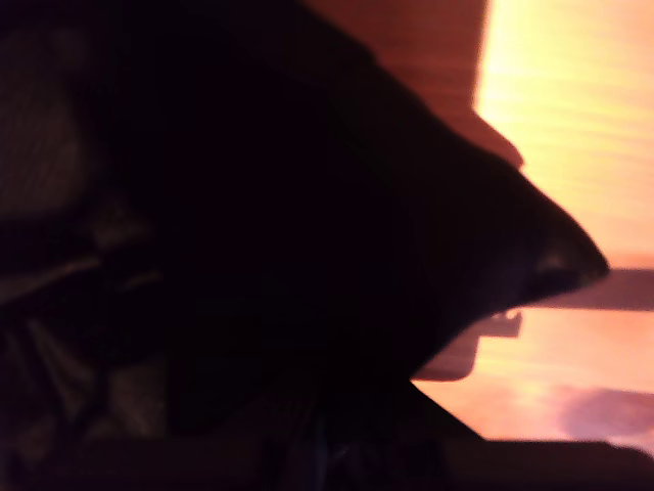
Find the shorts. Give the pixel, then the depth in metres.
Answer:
(254, 204), 0.120 metres

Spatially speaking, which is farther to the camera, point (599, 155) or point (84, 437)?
point (84, 437)

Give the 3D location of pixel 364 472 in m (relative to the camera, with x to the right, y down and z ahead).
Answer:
(0.007, 0.050, 0.104)

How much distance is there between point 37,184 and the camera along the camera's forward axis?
0.404ft

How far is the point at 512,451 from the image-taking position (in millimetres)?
55

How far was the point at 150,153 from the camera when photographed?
0.117 meters

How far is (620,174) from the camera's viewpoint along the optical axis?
10.7 cm

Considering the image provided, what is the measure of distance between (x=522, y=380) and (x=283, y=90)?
4.29 inches

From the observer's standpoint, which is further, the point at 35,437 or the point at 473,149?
the point at 35,437

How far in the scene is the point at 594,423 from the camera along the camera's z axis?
5.99 inches

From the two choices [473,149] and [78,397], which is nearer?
[473,149]

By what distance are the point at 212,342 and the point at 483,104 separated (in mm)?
98

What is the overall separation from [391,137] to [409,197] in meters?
0.016

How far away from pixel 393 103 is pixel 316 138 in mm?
20

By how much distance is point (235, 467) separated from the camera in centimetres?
5.3

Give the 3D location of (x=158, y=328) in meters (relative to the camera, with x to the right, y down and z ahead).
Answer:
(-0.051, 0.025, 0.138)

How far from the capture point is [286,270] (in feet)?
0.418

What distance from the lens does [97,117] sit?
115mm
